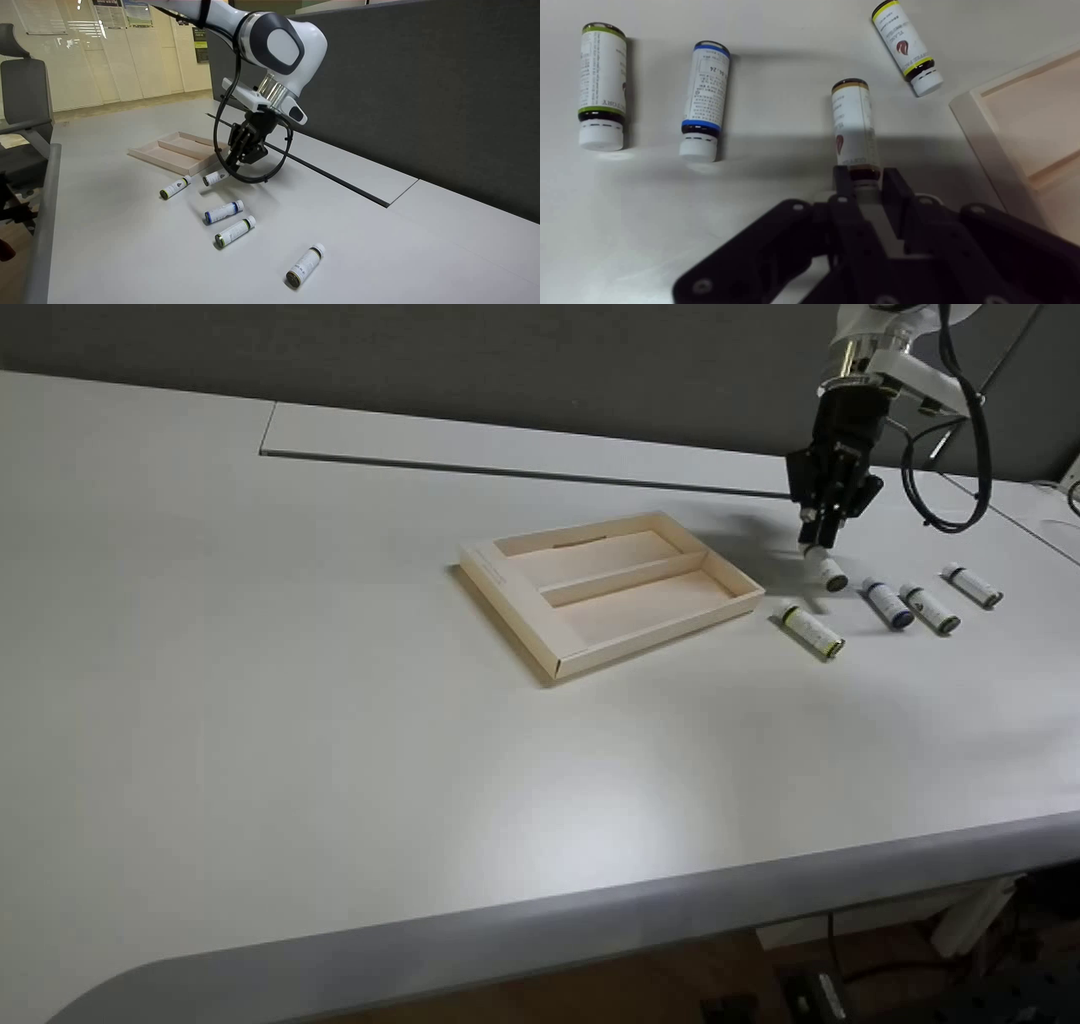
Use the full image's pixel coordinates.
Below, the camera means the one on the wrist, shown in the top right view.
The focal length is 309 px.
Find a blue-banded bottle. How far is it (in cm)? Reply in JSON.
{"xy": [705, 90], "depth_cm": 19.1}
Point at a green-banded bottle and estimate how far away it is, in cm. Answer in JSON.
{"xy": [602, 80], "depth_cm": 18.2}
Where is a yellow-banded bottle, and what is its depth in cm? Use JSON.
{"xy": [903, 42], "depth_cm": 23.8}
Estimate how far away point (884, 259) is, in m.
0.086
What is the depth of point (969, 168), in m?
0.245
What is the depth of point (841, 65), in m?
0.244
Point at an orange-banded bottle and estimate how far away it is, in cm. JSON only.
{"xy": [854, 122], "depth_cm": 18.6}
